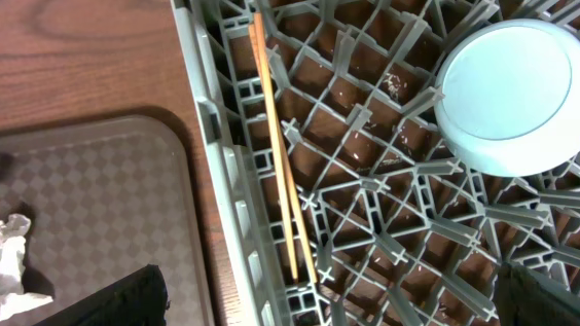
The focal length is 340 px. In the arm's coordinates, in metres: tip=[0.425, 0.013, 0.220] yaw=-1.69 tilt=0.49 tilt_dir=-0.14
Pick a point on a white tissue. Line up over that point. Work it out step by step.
White tissue: pixel (15, 301)
Going straight down, the gripper lands at: (320, 223)
Gap right in the picture ≈ -0.274 m
Gap up in the picture ≈ -0.073 m
Picture right, in the arm's axes = (cos(yaw), sin(yaw)) = (cos(-1.69), sin(-1.69)) = (-0.119, -0.993)
Picture up, in the arm's axes = (-sin(yaw), cos(yaw)) = (0.993, -0.119)
Move = gap right × picture right + gap up × picture up = -0.274 × (-0.119, -0.993) + (-0.073) × (0.993, -0.119) = (-0.040, 0.281) m
Goal = tip + move = (0.425, 0.013) + (-0.040, 0.281) = (0.385, 0.294) m
Distance to move = √((-0.040)² + 0.281²) = 0.284 m
Already lined up (within 0.02 m)? 0.284 ≥ 0.02, so no
